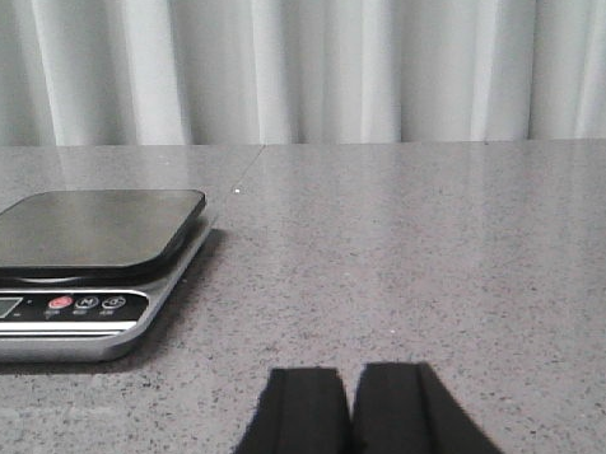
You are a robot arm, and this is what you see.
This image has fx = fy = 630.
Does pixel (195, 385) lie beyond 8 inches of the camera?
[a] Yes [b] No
a
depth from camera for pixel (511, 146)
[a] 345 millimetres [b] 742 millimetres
b
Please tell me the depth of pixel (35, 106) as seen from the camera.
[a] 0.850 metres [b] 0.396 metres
a
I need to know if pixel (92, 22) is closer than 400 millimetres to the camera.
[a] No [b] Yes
a
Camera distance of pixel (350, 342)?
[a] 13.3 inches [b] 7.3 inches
a
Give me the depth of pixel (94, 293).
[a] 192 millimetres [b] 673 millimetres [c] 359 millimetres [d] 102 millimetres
c
